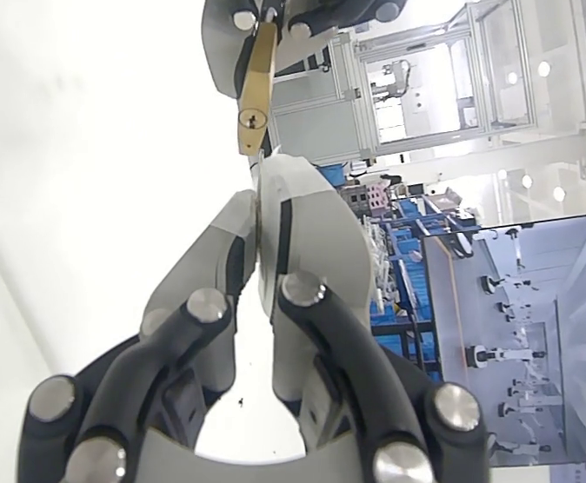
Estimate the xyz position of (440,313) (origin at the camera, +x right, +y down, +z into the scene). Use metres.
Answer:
(0.664, 0.310, 2.002)

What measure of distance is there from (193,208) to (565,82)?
597.1cm

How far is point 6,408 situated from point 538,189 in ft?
19.75

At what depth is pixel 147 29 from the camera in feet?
1.11

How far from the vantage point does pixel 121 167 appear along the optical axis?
28.7 centimetres

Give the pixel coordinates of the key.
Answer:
(260, 234)

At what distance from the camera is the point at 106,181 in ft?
0.89

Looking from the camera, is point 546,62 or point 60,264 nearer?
point 60,264

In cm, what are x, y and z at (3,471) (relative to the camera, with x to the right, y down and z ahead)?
(-13.3, 10.8, 18.3)

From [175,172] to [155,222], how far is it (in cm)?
6.4

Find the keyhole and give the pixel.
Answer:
(252, 120)

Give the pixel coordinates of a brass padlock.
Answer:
(256, 82)

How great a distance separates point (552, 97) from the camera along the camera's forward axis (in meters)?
5.18

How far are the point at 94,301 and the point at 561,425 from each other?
247.7cm

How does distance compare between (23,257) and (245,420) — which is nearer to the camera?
(23,257)

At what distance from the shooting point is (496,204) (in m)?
5.39

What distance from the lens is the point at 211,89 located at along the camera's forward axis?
491 mm

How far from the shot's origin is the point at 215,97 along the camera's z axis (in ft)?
1.64

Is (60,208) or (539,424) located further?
(539,424)

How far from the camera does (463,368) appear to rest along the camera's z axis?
2071 millimetres
